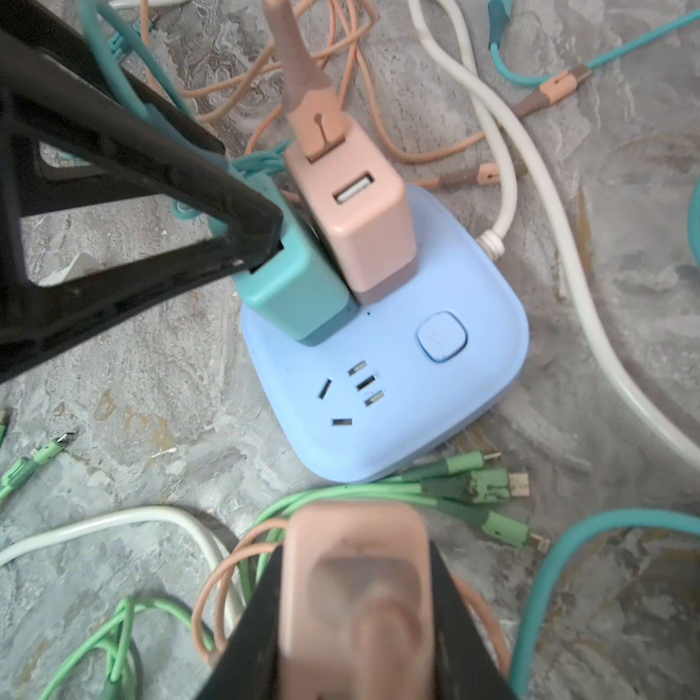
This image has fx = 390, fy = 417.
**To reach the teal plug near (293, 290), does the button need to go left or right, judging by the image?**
Left

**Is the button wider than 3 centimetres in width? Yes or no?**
No

